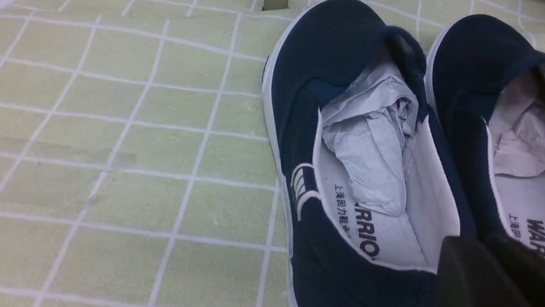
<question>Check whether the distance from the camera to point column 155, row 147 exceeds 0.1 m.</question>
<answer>Yes.</answer>
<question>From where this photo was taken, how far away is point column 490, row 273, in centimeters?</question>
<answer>Roughly 9.3 cm.</answer>
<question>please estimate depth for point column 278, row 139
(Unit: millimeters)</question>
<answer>Roughly 266 mm.</answer>
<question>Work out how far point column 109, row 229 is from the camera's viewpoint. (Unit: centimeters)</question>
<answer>Roughly 25.2 cm.</answer>
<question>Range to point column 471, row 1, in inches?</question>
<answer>Roughly 17.4 in.</answer>
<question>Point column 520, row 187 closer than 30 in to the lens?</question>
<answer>Yes.</answer>
